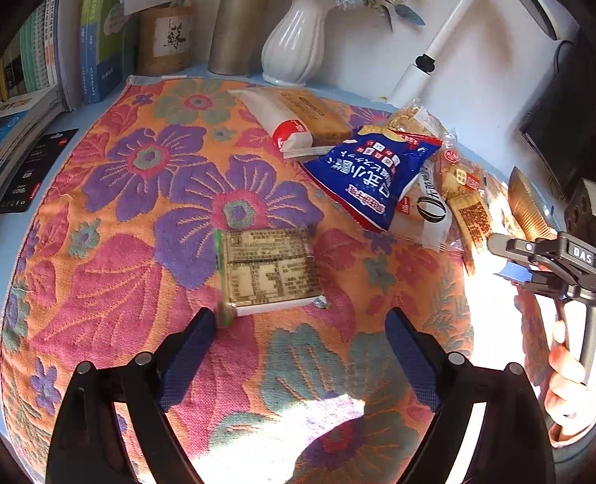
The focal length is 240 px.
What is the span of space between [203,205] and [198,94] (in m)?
0.178

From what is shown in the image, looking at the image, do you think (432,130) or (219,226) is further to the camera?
(432,130)

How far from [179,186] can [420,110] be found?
0.249 meters

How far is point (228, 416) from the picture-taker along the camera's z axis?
0.297 feet

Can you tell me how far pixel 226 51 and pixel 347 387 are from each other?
41.3 cm

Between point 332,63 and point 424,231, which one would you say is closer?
point 424,231

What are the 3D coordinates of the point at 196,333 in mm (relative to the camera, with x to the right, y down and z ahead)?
(-43, 38, 89)

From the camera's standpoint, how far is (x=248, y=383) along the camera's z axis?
0.337ft

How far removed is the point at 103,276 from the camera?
105mm

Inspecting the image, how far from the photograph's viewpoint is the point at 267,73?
30.6cm

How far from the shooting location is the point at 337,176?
6.94 inches

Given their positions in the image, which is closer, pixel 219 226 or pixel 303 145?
pixel 219 226

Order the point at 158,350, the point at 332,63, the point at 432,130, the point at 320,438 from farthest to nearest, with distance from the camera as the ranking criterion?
the point at 332,63
the point at 432,130
the point at 320,438
the point at 158,350

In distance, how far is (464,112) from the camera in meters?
0.409

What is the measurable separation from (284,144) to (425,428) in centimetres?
24.4

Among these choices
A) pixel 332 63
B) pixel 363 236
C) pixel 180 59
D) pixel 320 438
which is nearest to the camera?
pixel 320 438

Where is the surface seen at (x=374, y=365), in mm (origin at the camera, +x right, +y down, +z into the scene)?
(47, 75, 126)

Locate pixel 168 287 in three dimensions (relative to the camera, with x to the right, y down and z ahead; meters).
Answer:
(-0.072, 0.025, 0.117)

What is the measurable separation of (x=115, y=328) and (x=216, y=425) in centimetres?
7.3

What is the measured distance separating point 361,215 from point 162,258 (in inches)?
5.18

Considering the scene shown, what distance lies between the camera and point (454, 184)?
0.661ft

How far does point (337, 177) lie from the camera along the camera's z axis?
17.6 cm

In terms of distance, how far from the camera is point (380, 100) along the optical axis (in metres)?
0.377
